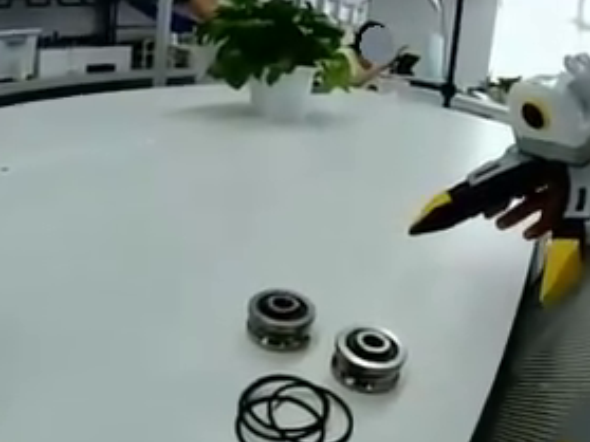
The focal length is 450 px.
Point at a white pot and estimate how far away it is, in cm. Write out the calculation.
Position in the image: (282, 102)
Endpoints: (250, 95), (309, 95)
Apparent span = 309 − 250 = 59 px
Real span ≈ 13.0 cm
Depth = focal length × real span / apparent span = 450 × 13.0 / 59 = 99.2 cm
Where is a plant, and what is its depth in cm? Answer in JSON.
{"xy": [273, 34], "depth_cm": 85.1}
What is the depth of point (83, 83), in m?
2.308
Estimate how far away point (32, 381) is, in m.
0.215
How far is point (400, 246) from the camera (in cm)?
41.9
